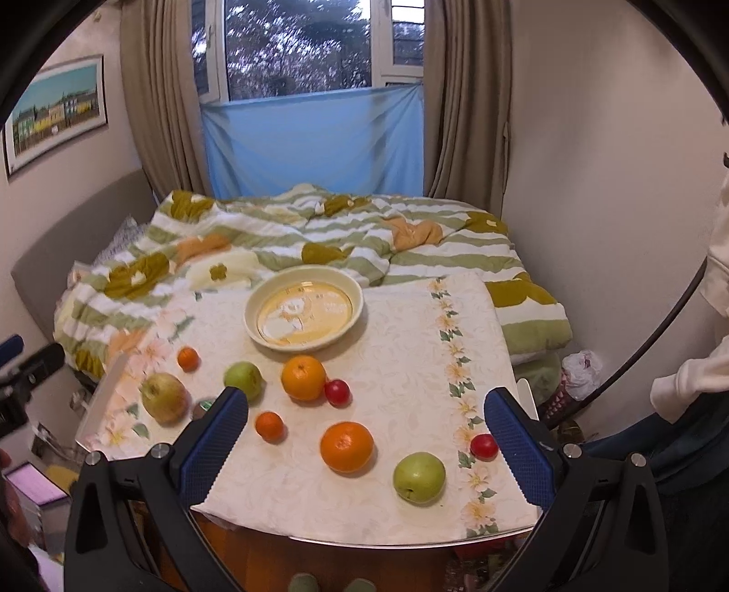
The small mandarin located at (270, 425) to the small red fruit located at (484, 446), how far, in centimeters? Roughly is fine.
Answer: 25
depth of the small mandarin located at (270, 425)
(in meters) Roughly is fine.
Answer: 0.29
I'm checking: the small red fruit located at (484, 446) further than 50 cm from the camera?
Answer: Nope.
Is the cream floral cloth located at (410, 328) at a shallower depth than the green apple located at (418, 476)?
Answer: Nope.
